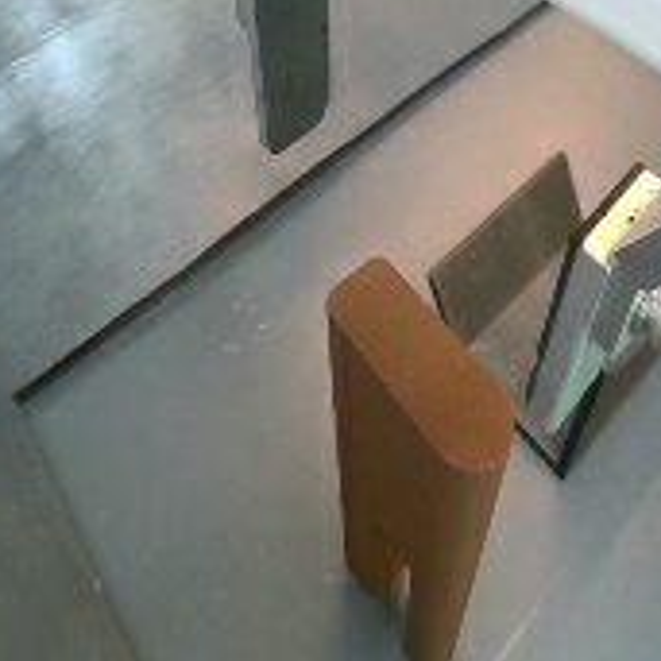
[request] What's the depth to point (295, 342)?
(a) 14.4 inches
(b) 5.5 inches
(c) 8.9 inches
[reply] a
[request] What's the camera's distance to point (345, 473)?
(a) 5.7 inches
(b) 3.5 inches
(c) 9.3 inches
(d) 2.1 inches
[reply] c
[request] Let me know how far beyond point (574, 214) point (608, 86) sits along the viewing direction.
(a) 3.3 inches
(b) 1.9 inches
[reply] a
